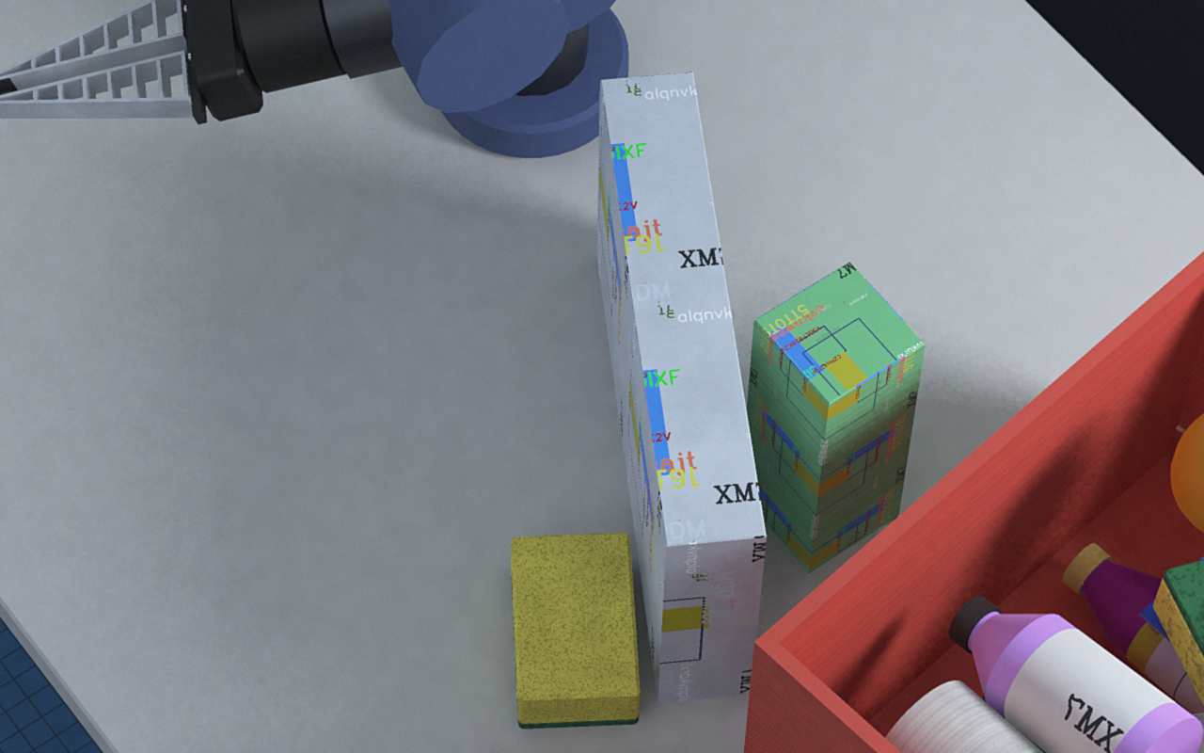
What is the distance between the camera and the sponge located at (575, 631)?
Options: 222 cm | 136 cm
222 cm

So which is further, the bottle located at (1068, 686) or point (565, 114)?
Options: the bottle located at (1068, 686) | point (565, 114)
point (565, 114)

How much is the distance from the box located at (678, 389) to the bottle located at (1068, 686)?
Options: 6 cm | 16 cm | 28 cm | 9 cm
28 cm

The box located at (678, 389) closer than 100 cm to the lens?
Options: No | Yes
No

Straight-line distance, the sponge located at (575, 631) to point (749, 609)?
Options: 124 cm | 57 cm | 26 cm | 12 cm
12 cm

